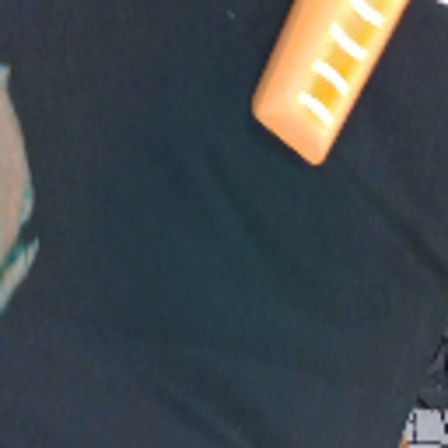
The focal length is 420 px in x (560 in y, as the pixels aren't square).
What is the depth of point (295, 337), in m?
0.310
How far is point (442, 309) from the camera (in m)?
0.303
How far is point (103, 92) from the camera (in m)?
0.249
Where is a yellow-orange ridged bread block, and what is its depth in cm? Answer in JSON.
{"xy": [327, 50], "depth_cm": 22.6}
